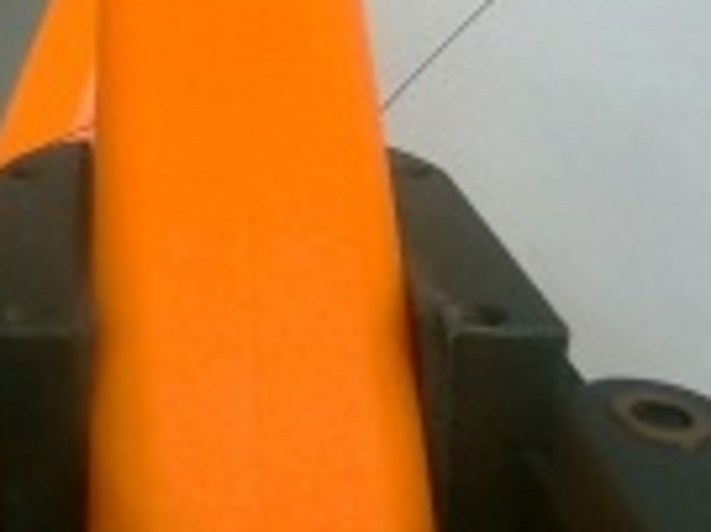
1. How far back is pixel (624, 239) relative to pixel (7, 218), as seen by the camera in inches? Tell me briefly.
Measured from the camera, pixel (624, 239) sits behind pixel (7, 218) by 5.3 inches.
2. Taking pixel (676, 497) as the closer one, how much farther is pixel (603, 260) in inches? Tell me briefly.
Relative to pixel (676, 497), pixel (603, 260) is further back by 5.9 inches.
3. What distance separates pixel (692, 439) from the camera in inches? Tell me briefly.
The depth of pixel (692, 439) is 3.0 inches.
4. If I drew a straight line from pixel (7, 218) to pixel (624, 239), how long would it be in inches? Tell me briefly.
Pixel (7, 218) and pixel (624, 239) are 6.0 inches apart.
